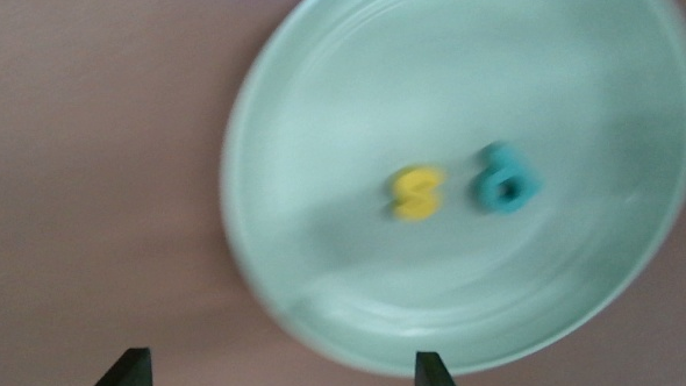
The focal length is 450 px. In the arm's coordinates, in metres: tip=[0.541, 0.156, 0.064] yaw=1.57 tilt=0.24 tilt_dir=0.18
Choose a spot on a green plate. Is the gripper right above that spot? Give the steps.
Green plate: pixel (470, 35)
Going straight down, the gripper lands at: (287, 286)
Error right in the picture ~ 0.080 m
Error up in the picture ~ 0.111 m
Picture right, in the arm's axes = (cos(yaw), sin(yaw)) = (cos(1.57), sin(1.57)) = (0.001, 1.000)
Picture up, in the arm's axes = (-sin(yaw), cos(yaw)) = (-1.000, 0.001)
Move = error right * picture right + error up * picture up = 0.080 * (0.001, 1.000) + 0.111 * (-1.000, 0.001) = (-0.111, 0.080) m
New position = tip + move = (0.541, 0.156) + (-0.111, 0.080) = (0.430, 0.236) m
Length of the move = sqrt((-0.111)**2 + 0.080**2) = 0.137 m
Lined up (within 0.02 m)? 0.137 >= 0.02, so no
